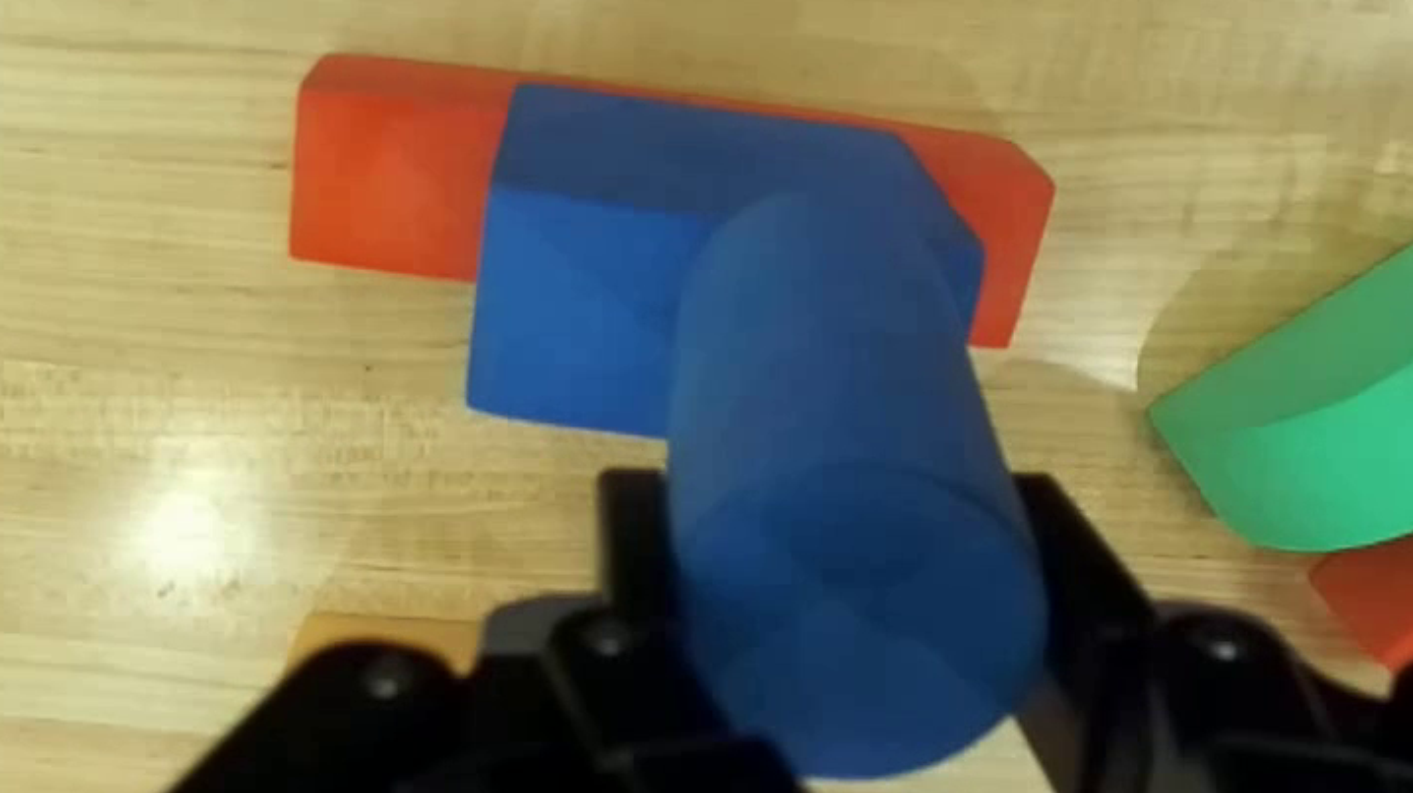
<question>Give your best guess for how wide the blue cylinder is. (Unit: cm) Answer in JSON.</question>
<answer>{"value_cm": 3.6}</answer>
